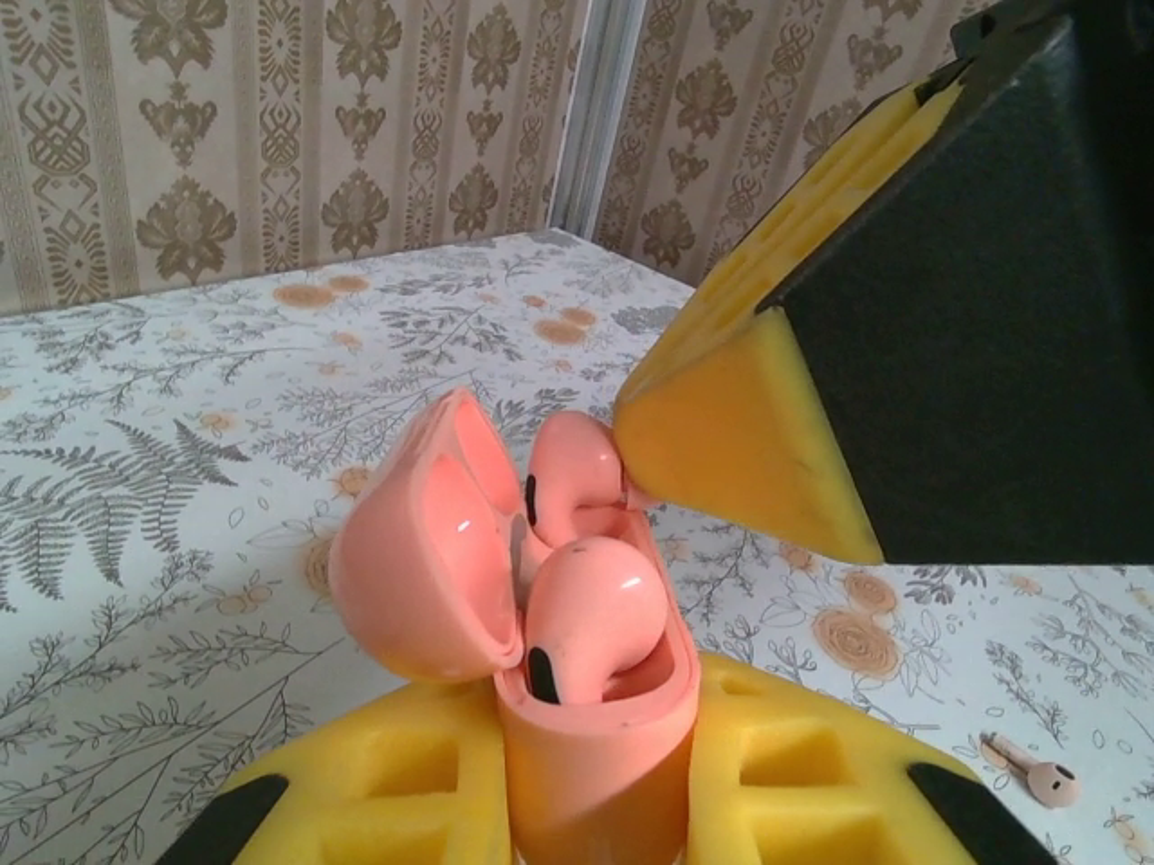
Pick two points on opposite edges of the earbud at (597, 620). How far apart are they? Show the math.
Actual span ≈ 1.5 cm
Endpoints: (525, 620), (666, 620)
Span in the image = 666 − 525 = 141 px
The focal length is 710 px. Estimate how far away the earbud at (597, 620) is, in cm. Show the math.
Depth = focal length × actual span ÷ span in the image = 710 × 1.5 ÷ 141 = 7.6 cm
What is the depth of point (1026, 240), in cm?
6.7
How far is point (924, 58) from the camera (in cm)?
57.0
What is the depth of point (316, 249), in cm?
57.2
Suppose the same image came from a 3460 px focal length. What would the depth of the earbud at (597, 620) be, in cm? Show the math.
Depth = focal length × actual span ÷ span in the image = 3460 × 1.5 ÷ 141 = 36.8 cm
